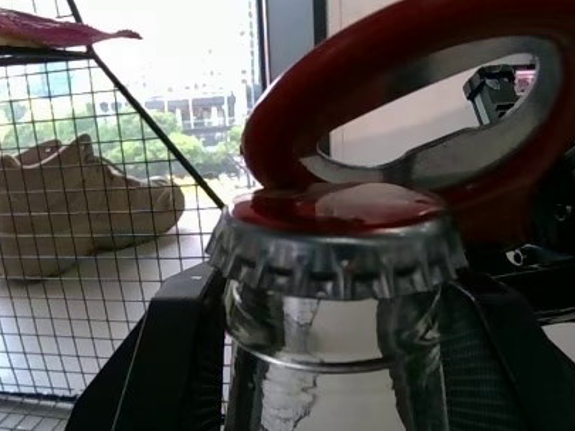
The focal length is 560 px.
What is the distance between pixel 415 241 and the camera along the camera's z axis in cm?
6.9

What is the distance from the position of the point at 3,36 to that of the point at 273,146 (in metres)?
0.16

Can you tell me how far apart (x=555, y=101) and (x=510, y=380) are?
4.2 centimetres

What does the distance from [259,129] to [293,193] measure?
0.033 feet

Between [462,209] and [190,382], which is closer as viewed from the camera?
[190,382]

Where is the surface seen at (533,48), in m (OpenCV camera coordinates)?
(0.031, -0.021, 0.073)

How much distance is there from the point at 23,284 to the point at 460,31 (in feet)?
1.81

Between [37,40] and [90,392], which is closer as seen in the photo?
[90,392]

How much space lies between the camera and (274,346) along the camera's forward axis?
7.1 cm

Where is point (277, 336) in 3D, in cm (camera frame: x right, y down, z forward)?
(-0.1, 1.5, 7.1)

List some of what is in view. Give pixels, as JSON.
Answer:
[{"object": "silver crimped crown cap", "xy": [337, 250]}]

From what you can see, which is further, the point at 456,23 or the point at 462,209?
the point at 462,209

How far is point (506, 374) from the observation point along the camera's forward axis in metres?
0.07

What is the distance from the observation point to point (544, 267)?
5.38 inches

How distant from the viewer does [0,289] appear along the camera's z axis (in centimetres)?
51.9

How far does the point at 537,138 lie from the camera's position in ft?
0.29

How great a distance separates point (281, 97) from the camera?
6.9 cm

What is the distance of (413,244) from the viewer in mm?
69
